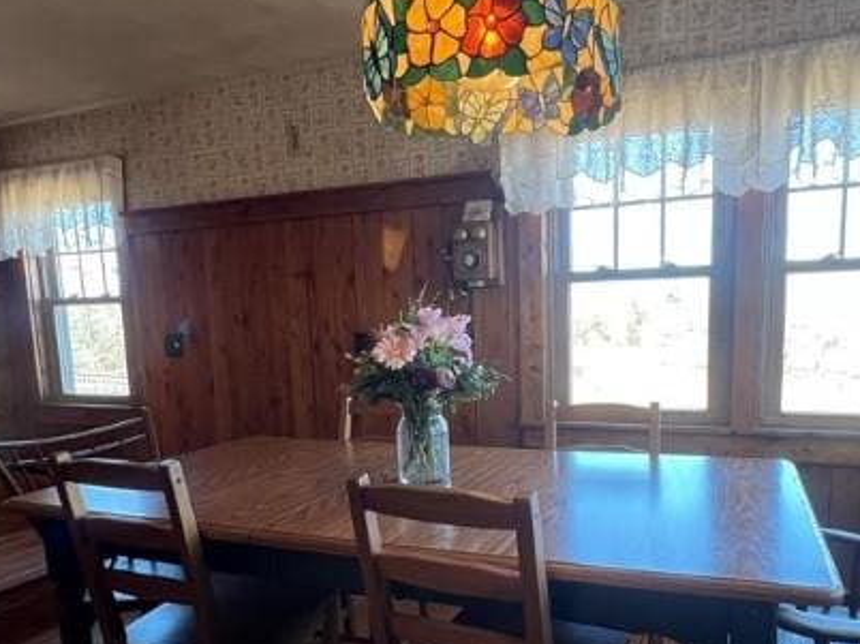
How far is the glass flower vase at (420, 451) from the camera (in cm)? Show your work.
Opposite edges: (437, 406), (437, 486)
Actual size ≈ 21.1 cm
Apparent size = 486 − 406 = 80 px
Focal length ≈ 700 px
Depth = focal length × actual size ÷ apparent size = 700 × 21.1 ÷ 80 = 184.6 cm
